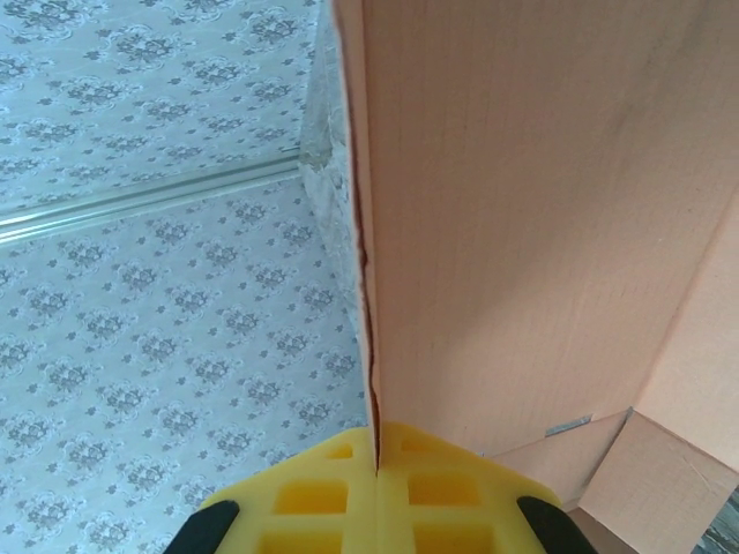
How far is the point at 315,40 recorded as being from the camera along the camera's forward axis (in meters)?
0.47

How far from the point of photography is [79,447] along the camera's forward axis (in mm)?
642

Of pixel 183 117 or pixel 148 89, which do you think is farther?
pixel 183 117

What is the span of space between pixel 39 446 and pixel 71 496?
0.276ft

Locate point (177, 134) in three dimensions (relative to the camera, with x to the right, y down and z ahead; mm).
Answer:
(-262, -194, 607)

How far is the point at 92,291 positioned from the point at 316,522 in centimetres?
75.5

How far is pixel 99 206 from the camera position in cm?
69.6

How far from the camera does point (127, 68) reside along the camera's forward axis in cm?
45.9

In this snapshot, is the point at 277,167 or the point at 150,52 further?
the point at 277,167

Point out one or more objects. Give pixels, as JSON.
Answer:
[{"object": "box wall", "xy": [543, 208]}]

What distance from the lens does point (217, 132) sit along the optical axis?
633 mm

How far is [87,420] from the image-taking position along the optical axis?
652mm

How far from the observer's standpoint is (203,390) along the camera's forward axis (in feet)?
2.27

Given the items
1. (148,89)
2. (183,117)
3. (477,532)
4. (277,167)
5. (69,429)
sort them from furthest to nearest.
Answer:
(277,167) → (69,429) → (183,117) → (148,89) → (477,532)

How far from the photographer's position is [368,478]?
2.73 inches

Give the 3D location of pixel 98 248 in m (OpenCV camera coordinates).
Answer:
(-0.426, -0.045, 0.700)

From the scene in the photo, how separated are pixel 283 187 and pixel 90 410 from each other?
17.95 inches

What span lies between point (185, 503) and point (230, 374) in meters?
0.20
